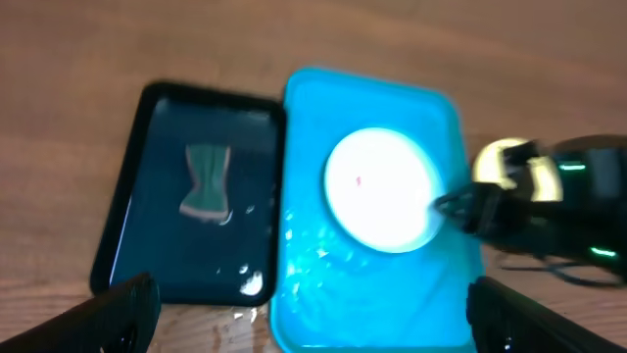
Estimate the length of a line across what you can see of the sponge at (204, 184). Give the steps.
Physical size ≈ 9.6 cm
Endpoints: (203, 220), (206, 144)
Apparent size = √((206 - 203)² + (220 - 144)²) = 76 px
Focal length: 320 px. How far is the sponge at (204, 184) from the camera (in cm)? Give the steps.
Depth = focal length × physical size / apparent size = 320 × 9.6 / 76 = 40.4 cm
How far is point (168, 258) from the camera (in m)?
0.364
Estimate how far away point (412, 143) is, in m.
0.514
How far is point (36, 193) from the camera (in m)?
0.355
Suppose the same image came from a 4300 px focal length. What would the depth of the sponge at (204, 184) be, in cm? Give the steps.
Depth = focal length × physical size / apparent size = 4300 × 9.6 / 76 = 543.2 cm
